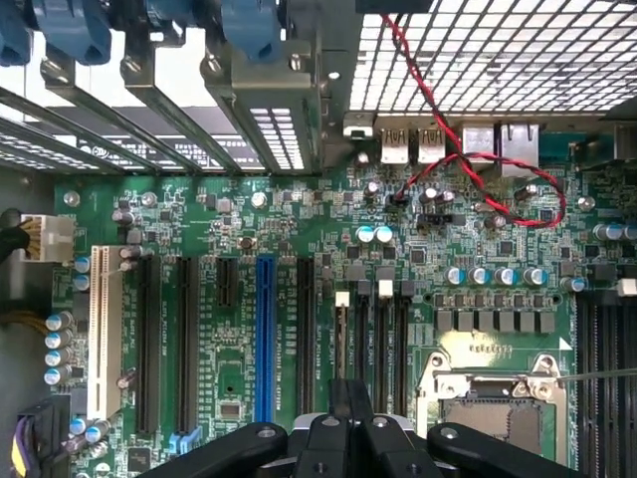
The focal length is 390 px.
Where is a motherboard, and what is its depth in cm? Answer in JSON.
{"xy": [215, 296], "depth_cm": 20.6}
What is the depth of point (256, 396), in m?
0.20
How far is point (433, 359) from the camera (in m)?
0.20
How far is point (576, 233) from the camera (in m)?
0.20
